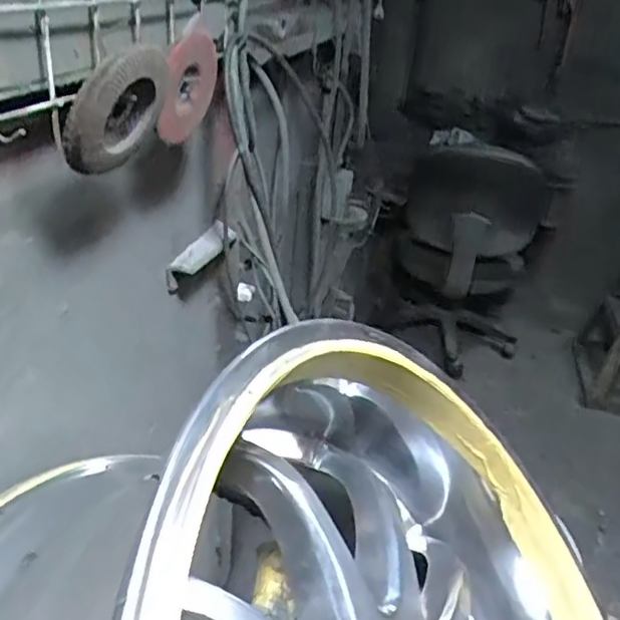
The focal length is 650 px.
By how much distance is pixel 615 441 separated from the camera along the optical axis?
1810mm

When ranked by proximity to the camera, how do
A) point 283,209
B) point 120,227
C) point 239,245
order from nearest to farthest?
1. point 120,227
2. point 239,245
3. point 283,209

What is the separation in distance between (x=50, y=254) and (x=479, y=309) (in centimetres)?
180.2

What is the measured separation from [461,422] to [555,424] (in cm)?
146.4

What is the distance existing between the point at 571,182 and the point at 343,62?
88.6 centimetres

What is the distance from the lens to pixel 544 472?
165.0 centimetres

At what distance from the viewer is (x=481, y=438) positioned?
0.51 metres

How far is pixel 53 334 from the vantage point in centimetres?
55.2

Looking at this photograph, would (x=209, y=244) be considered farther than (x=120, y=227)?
Yes

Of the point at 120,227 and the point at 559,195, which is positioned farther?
the point at 559,195

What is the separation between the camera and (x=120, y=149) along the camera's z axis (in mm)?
477

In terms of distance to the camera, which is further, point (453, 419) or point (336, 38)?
point (336, 38)

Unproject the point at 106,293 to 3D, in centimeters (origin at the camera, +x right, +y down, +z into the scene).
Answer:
(-19.4, -1.6, 62.1)

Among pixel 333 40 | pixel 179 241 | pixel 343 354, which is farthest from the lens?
pixel 333 40

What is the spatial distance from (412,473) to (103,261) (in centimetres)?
33.6

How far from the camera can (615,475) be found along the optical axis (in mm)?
1715

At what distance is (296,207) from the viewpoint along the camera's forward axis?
1241 millimetres

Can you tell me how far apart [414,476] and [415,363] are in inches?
4.99

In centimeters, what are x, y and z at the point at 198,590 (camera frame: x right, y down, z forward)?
(-5.3, 13.2, 30.6)

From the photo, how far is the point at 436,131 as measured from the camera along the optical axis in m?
1.78

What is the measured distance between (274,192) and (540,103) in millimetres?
832

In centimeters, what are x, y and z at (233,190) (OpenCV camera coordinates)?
(-9.0, -14.1, 76.2)

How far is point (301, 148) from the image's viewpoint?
1196mm
